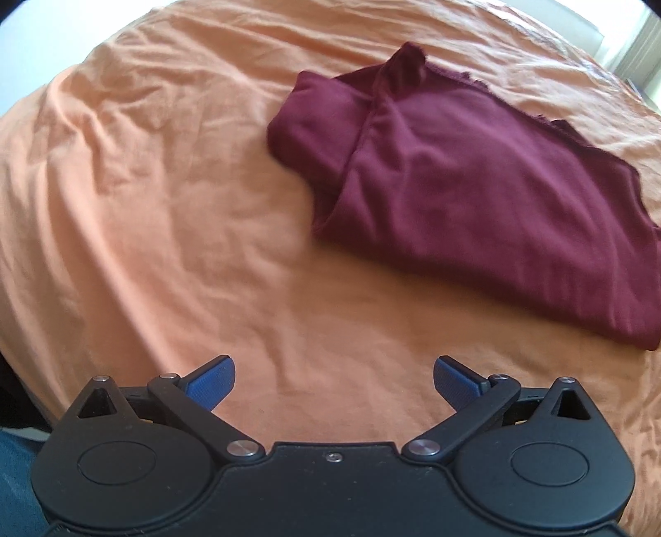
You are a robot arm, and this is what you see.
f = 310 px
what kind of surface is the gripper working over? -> It's over what looks like a bed covered with a wrinkled orange sheet.
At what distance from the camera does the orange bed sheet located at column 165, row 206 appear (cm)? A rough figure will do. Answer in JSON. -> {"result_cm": 23}
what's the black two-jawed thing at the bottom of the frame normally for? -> Gripping and picking up objects
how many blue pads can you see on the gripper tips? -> Two
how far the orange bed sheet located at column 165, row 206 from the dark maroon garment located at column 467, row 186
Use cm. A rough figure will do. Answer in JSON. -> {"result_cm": 25}
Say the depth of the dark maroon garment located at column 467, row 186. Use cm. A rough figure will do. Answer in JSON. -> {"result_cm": 22}
